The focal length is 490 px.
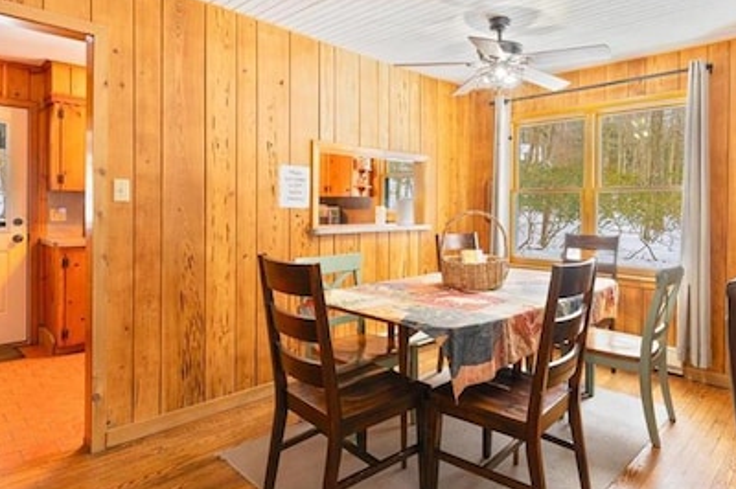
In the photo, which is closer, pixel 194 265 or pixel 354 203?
pixel 194 265

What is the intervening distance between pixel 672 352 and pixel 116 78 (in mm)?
3881

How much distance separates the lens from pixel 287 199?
3.45 metres

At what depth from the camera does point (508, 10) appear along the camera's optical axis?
9.16ft

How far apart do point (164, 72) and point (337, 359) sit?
1.85m

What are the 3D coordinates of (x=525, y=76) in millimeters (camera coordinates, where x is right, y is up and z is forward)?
(955, 1022, 2823)

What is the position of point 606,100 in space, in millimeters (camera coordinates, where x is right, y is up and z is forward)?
(1933, 1174, 3708)

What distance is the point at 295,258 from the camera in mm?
3524

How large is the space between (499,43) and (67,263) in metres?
3.77

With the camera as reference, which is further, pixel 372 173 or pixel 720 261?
pixel 372 173

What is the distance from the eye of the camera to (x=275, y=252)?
344 cm

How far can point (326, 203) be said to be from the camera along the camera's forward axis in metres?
3.95

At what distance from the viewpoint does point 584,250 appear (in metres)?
3.58

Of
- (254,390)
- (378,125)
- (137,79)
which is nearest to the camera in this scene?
(137,79)

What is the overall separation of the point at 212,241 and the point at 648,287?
10.2ft

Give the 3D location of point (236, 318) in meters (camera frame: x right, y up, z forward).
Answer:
(-0.80, -0.45, 3.27)

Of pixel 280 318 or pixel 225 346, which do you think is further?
pixel 225 346

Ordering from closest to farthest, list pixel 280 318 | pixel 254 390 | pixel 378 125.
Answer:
pixel 280 318, pixel 254 390, pixel 378 125

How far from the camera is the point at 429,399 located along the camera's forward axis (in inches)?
81.9

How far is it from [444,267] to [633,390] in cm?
170

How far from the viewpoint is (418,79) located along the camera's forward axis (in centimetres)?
426

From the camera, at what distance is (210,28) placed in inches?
118

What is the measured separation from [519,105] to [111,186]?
326 centimetres
